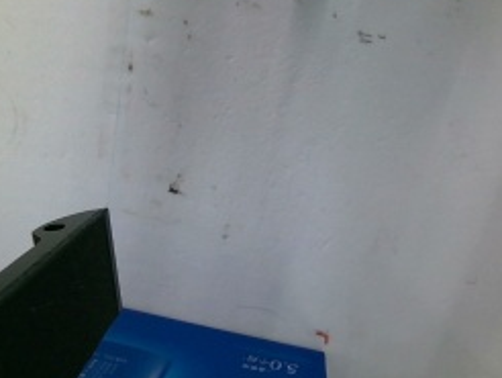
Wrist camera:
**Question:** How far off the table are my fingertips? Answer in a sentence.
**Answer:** The fingertips are 16.1 centimetres off the table.

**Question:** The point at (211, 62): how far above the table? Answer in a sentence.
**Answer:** The point at (211, 62) is 0.0 centimetres above the table.

